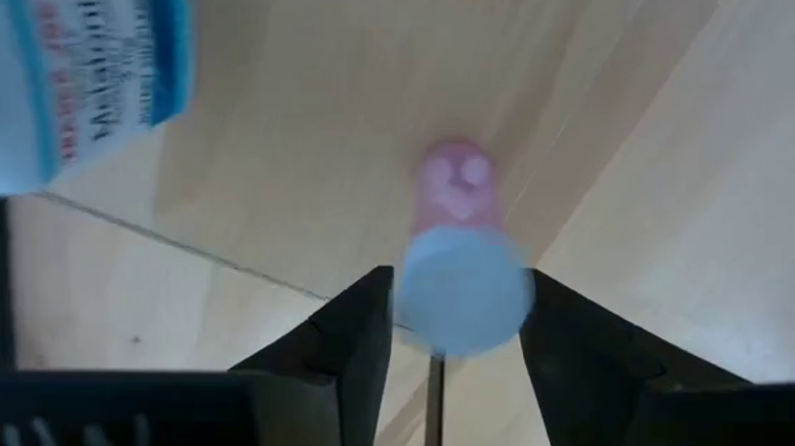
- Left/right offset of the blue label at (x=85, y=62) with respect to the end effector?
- 3.0 inches left.
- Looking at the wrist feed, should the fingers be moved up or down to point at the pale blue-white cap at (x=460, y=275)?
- Up.
